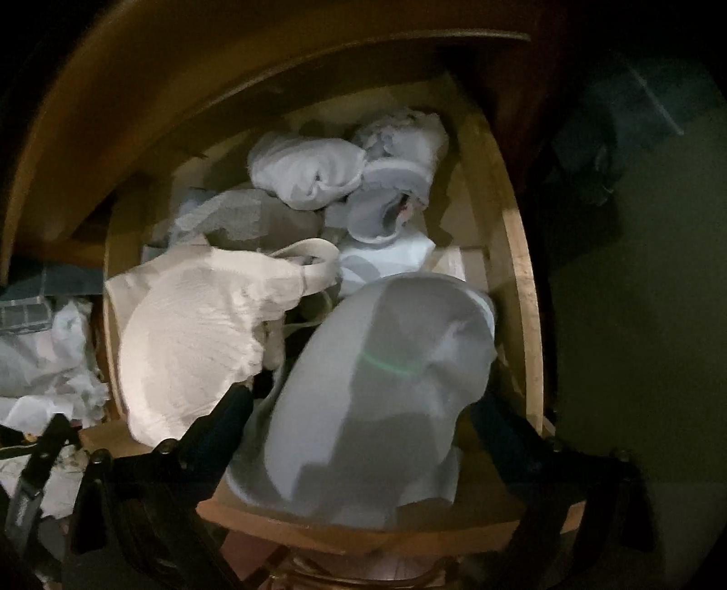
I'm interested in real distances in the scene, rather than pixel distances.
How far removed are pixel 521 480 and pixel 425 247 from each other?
144 mm

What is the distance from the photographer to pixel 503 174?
124mm

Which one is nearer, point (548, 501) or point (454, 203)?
point (548, 501)

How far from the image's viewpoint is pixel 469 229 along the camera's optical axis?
7.53 inches

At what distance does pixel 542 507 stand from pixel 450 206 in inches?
7.73

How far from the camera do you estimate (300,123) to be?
22.5 centimetres

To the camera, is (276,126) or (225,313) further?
(276,126)

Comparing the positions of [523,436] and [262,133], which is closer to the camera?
[523,436]

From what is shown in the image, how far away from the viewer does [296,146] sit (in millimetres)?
171

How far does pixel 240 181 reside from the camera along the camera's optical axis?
0.783 feet

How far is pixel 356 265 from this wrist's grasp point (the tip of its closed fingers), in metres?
0.08

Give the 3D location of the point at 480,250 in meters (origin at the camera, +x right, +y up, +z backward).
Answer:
(0.086, 0.042, -0.189)

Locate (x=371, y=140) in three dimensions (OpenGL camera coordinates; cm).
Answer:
(0.6, 11.5, -16.9)

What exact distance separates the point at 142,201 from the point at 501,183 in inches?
14.64

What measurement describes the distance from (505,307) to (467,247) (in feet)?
0.20

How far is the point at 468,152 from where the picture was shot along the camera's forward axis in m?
0.16

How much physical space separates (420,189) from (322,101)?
157mm

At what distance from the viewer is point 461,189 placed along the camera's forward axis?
0.19 metres

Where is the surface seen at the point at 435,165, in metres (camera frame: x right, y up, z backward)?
(0.049, 0.095, -0.166)

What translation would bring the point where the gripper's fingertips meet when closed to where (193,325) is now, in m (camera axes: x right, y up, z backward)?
(-0.081, 0.028, 0.012)

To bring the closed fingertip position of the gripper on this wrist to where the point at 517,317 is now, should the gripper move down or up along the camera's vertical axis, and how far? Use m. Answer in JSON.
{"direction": "up", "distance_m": 0.032}

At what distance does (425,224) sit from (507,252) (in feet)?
0.27

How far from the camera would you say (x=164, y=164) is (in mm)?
239

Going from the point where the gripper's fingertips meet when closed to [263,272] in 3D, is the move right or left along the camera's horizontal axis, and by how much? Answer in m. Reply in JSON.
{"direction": "left", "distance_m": 0.045}

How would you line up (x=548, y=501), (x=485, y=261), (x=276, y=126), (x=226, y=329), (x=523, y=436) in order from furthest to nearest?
1. (x=276, y=126)
2. (x=485, y=261)
3. (x=226, y=329)
4. (x=523, y=436)
5. (x=548, y=501)

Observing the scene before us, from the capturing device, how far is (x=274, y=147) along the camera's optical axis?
177mm

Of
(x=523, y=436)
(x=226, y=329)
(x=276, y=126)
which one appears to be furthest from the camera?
(x=276, y=126)
